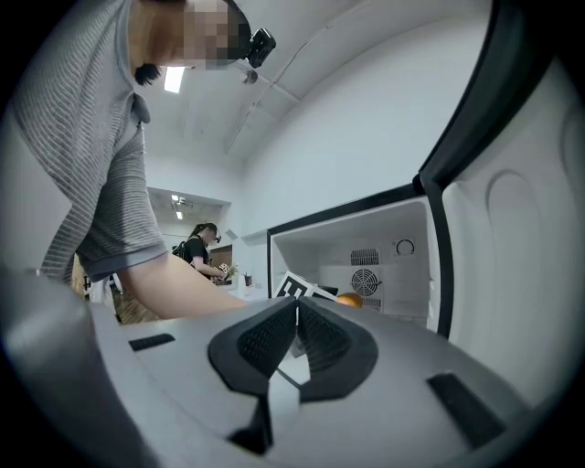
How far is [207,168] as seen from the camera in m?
2.043

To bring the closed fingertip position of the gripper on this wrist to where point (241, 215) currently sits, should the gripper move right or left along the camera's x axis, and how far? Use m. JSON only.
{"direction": "left", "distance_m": 0.916}

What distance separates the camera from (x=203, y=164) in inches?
78.77

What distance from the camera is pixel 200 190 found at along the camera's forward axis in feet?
6.384

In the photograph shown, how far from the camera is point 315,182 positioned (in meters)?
1.088

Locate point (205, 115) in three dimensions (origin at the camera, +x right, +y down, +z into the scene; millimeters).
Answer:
(-1406, -1803, 1557)

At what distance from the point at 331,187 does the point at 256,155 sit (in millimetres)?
1784

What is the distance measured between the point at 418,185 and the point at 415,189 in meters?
0.011

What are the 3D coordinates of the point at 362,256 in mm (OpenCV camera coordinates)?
(207, 79, 397)

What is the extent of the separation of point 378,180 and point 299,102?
1599mm

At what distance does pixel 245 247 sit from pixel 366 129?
2222 millimetres

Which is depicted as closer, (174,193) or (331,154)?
(331,154)

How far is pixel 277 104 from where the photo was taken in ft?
4.806

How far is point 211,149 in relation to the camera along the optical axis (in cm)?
211.5

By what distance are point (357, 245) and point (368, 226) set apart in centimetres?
17.9

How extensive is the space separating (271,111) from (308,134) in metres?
0.927

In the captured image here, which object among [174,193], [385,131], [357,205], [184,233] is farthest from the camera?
[184,233]

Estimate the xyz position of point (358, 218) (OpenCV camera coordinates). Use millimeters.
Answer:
(108, -20, 221)

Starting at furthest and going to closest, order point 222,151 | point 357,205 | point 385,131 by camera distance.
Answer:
point 222,151 > point 385,131 > point 357,205

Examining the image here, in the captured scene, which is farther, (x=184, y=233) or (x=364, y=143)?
(x=184, y=233)

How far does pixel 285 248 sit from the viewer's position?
41.6cm

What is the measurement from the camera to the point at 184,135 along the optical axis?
5.771ft

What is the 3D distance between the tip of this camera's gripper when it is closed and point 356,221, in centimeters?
18.7

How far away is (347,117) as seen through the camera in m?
0.879

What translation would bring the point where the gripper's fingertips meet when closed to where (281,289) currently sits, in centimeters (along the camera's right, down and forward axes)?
(-1.6, 4.8, 12.0)

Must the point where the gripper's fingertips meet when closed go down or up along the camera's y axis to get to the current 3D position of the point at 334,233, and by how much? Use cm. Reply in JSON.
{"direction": "up", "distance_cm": 4.6}
